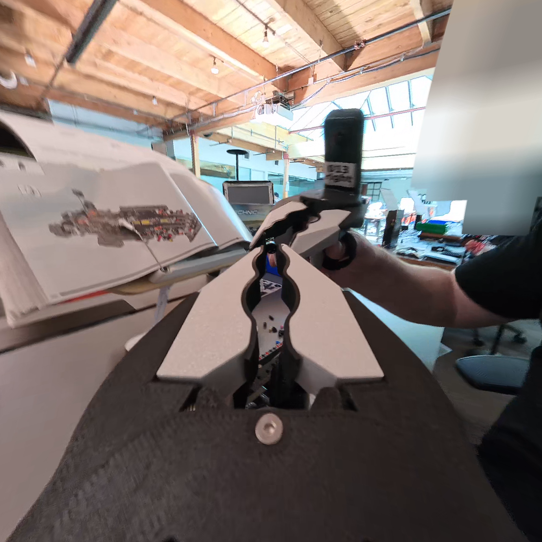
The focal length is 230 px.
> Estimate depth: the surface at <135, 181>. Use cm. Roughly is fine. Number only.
37
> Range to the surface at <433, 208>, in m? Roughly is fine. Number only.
4.03
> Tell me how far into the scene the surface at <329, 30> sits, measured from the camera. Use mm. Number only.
3369
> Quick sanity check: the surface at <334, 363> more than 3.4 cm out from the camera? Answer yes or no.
Yes.
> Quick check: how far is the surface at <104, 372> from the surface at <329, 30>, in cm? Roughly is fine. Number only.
492
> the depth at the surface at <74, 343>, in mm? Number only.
436
